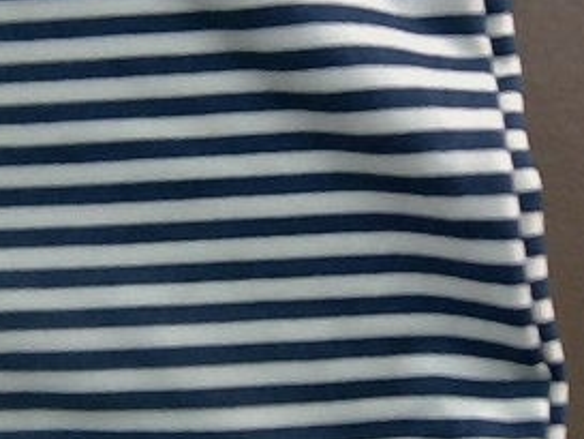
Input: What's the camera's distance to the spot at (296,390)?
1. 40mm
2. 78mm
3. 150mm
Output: 3.
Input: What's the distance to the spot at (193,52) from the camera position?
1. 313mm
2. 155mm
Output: 2.
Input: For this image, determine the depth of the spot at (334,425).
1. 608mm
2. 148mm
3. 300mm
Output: 2.
